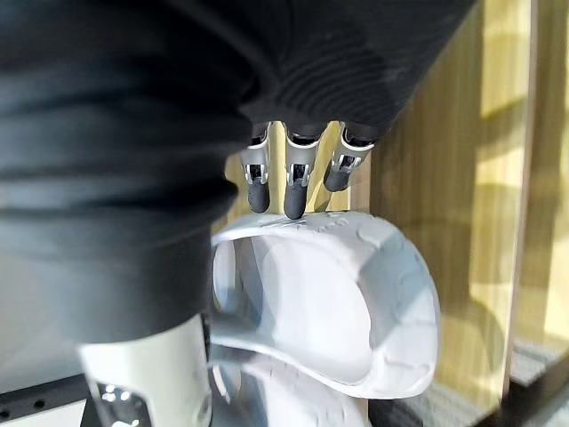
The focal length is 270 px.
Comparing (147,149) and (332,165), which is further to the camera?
(332,165)

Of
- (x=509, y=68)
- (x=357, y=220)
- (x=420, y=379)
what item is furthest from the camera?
(x=509, y=68)

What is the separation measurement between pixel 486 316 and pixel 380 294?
190mm

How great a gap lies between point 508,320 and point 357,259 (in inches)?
7.84

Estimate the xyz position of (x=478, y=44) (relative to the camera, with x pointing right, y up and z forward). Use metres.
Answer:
(0.166, 0.146, 0.218)

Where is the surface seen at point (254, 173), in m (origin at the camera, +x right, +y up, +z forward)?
(-0.011, 0.026, 0.137)

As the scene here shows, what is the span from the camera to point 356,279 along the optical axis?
0.390ft

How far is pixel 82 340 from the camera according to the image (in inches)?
2.07

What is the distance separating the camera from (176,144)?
46 mm

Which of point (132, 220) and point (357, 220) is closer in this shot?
point (132, 220)

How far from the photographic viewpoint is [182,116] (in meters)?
0.045

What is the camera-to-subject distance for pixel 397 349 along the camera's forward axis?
11.9 cm

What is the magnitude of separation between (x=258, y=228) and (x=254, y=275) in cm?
5.0

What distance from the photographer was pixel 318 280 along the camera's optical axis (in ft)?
0.555

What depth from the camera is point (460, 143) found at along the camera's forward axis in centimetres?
24.0

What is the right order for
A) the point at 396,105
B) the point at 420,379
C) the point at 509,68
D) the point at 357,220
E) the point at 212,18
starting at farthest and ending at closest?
1. the point at 509,68
2. the point at 357,220
3. the point at 420,379
4. the point at 396,105
5. the point at 212,18

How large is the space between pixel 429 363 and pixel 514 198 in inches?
6.95

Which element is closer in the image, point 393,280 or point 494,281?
point 393,280

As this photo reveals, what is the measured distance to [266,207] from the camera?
6.47 inches

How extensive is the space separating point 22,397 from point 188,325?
377 mm

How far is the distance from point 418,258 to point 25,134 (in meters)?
0.143

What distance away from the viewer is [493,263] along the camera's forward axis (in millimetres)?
230

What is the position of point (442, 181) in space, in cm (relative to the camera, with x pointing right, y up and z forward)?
(16.0, 4.0, 26.0)
